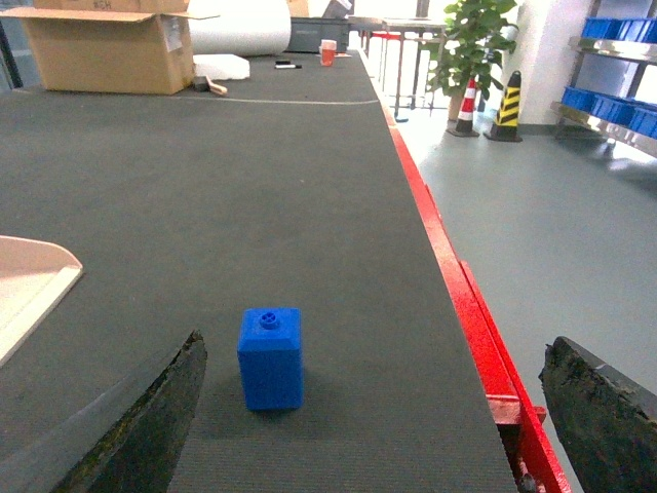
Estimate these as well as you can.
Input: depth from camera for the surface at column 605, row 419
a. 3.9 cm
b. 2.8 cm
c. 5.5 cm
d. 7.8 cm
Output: d
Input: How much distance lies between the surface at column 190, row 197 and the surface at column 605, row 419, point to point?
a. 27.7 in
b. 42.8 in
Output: a
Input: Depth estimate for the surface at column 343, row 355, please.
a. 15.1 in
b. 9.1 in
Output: a
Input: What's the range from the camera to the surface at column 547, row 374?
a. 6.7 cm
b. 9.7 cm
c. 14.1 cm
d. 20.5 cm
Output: b
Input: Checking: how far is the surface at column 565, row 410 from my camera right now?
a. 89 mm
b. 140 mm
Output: a
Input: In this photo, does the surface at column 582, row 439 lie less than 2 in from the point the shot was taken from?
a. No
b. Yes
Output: a
